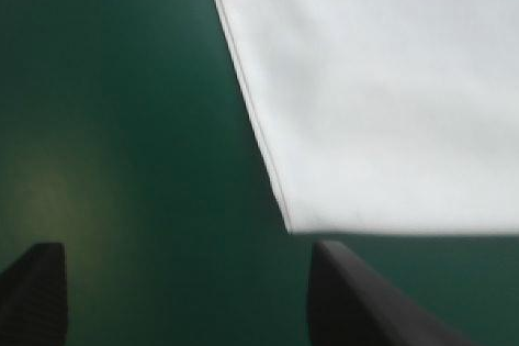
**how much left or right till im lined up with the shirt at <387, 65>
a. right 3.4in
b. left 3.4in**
a. right 3.4in

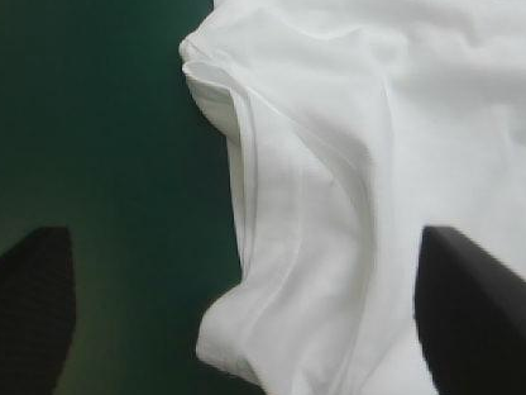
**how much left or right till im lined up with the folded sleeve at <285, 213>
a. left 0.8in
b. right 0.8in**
b. right 0.8in

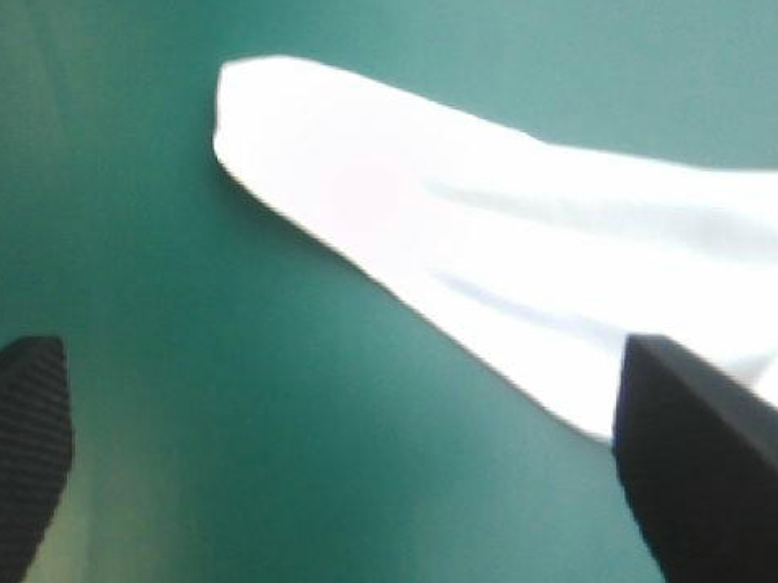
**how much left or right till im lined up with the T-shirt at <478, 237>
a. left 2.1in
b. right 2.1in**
b. right 2.1in

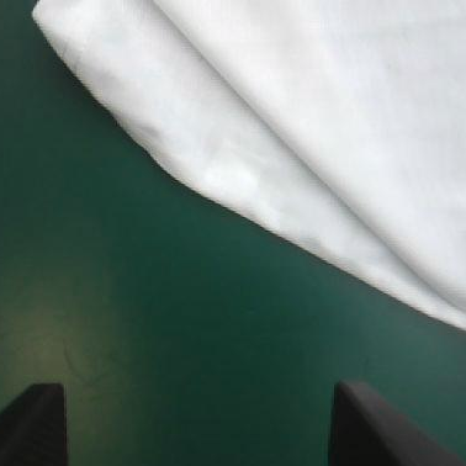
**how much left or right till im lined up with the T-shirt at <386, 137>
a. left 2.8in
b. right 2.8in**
b. right 2.8in

